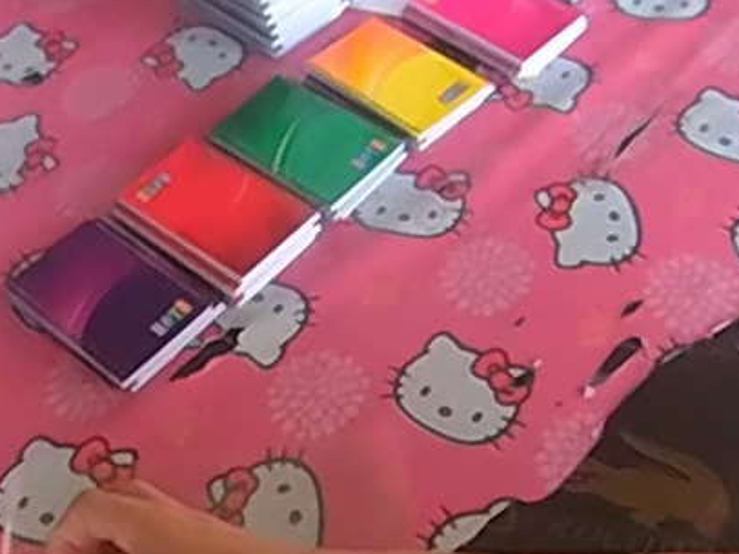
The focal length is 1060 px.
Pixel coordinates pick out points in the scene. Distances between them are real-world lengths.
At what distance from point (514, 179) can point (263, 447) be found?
0.283 m

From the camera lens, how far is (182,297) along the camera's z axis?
0.735 meters

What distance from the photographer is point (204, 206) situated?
30.52 inches

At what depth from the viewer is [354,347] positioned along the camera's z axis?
2.361 feet

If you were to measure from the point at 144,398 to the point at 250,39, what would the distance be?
0.362 metres

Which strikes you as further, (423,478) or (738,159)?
(738,159)

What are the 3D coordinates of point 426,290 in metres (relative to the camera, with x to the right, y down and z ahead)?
(0.041, 0.009, 0.748)

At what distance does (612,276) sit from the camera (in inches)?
29.22

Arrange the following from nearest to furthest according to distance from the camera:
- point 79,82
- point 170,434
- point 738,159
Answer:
point 170,434 → point 738,159 → point 79,82

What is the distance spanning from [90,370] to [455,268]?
262 mm

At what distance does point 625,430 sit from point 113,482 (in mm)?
324

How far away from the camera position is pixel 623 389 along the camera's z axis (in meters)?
0.683

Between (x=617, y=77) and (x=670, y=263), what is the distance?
0.200 m

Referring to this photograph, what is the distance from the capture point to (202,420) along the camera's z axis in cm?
69.0

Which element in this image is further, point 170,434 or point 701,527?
point 170,434

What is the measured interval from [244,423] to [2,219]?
284 millimetres

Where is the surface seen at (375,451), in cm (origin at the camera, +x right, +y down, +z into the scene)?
(0.4, 10.9, 66.8)

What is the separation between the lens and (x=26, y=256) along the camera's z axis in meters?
0.794

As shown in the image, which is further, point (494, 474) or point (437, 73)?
point (437, 73)

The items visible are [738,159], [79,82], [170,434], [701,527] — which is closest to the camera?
[701,527]

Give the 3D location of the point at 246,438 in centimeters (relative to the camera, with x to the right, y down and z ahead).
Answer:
(-7.8, 10.3, 67.9)

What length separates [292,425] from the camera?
2.239ft
